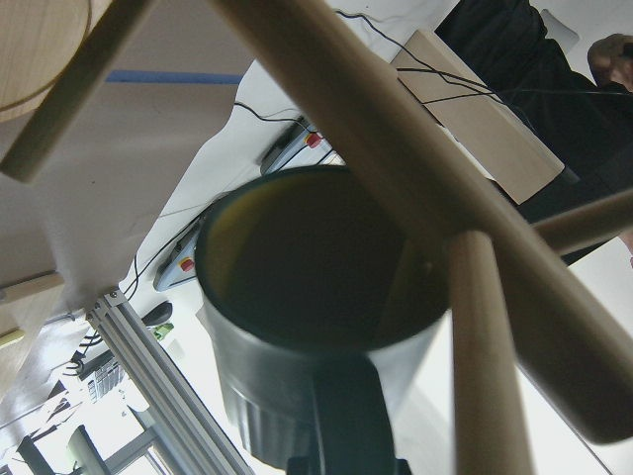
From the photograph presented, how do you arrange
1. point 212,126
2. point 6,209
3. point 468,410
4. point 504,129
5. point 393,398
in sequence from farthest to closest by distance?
point 504,129 > point 212,126 > point 6,209 > point 393,398 > point 468,410

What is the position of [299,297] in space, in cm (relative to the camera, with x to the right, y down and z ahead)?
(-0.7, 2.2, 17.6)

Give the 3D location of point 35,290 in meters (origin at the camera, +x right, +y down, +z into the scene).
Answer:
(-0.287, 0.051, 0.468)

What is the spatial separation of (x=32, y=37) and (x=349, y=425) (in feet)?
0.866

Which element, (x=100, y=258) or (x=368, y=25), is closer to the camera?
(x=100, y=258)

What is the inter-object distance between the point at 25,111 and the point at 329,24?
0.808ft

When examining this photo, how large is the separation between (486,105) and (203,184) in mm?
547

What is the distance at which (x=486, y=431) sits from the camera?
0.061 meters

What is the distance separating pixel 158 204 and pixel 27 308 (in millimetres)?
172

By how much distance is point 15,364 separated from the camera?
1.905 feet

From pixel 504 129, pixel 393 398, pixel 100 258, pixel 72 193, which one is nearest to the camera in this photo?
pixel 393 398

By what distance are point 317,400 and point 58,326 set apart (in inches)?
24.48

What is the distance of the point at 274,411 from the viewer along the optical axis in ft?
0.416

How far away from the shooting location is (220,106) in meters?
0.446

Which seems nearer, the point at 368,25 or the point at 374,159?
the point at 374,159

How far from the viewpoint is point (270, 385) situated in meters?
0.120

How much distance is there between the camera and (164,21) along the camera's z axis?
1.031ft

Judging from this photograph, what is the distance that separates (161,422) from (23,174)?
570mm

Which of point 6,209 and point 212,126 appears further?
point 212,126

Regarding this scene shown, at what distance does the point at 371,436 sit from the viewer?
9.7 cm

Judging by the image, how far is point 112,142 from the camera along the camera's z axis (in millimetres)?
382

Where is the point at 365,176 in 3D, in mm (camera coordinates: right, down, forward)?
(13, -16, 119)

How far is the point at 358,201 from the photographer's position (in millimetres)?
161
